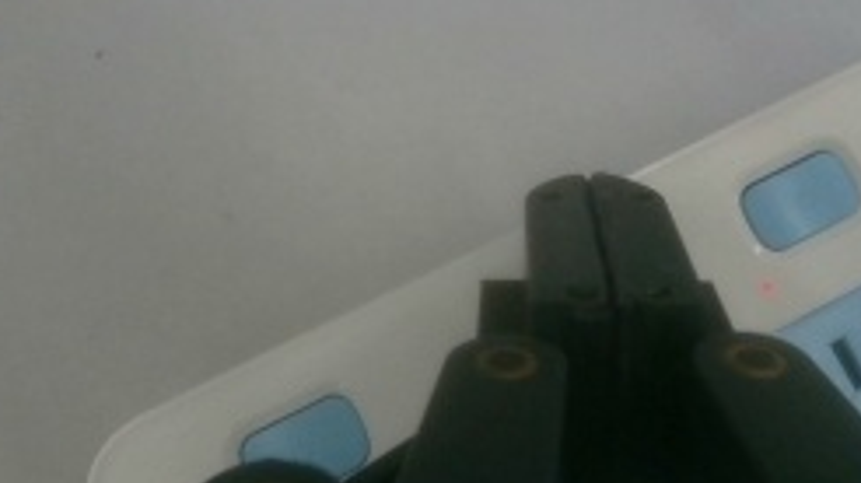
Prompt: Someone sharing the camera's viewpoint is told to glance toward the blue switch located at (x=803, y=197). With 12 o'clock straight ahead, should they glance nearer 9 o'clock or 3 o'clock?
Response: 3 o'clock

Prompt: Would the NumPy slice img[:, :img.shape[1] // 2] include the blue switch?
Response: No

